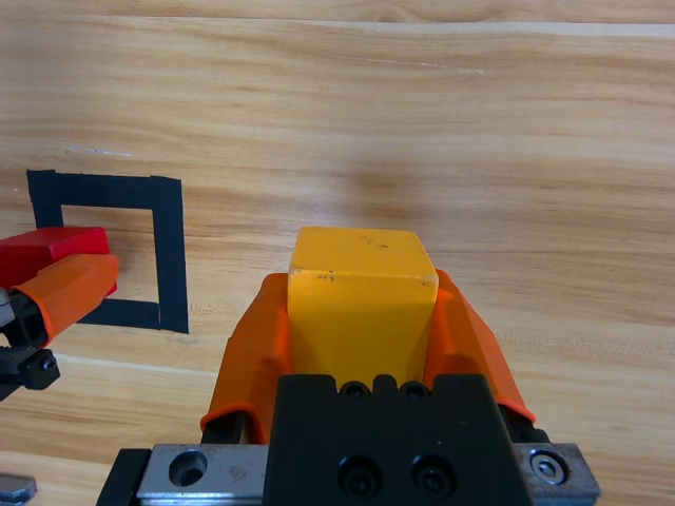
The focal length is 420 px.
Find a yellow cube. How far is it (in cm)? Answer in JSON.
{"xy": [362, 284], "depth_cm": 11.5}
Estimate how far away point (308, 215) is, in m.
0.245
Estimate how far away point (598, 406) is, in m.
0.258
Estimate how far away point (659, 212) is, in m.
0.222
